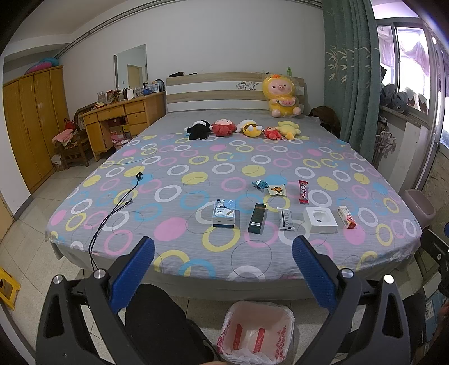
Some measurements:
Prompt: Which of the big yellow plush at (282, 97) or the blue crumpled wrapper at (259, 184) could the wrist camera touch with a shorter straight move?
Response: the blue crumpled wrapper

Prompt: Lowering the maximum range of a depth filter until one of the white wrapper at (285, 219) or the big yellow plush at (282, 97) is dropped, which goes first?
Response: the big yellow plush

